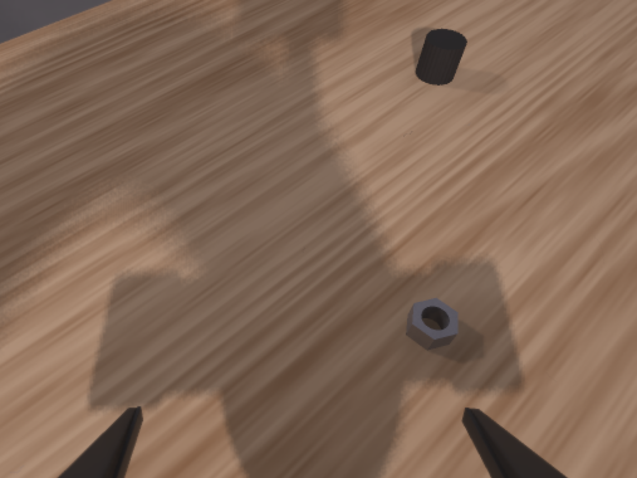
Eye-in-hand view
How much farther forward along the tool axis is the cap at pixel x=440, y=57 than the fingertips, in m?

Approximately 0.186m.

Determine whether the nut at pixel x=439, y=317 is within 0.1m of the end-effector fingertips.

Yep.

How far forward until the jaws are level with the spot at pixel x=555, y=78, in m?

Approximately 0.201m.

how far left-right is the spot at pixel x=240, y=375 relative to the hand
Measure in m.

Left: 0.019m.

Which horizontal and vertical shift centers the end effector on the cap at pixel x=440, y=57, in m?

Right: 0.083m and up: 0.086m.

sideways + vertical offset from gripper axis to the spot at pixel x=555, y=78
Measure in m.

Right: 0.156m and up: 0.075m.

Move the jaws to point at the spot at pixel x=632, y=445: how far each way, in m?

Right: 0.111m and down: 0.024m.

